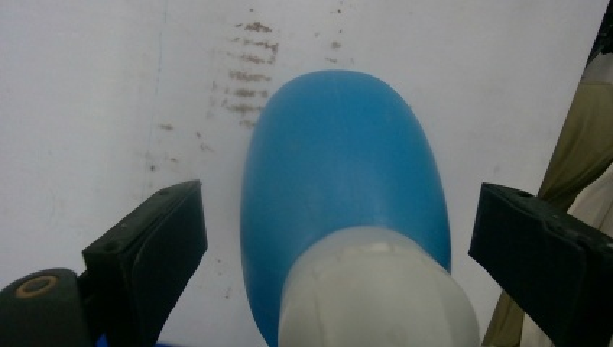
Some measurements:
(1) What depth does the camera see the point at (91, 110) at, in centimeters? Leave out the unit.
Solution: 21.8
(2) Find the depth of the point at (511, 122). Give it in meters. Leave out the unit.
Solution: 0.233
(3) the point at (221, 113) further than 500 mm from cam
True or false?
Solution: false
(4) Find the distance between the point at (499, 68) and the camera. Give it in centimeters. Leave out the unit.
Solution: 22.5
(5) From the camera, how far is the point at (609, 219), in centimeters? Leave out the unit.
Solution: 33.5
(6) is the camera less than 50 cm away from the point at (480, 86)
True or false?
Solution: true
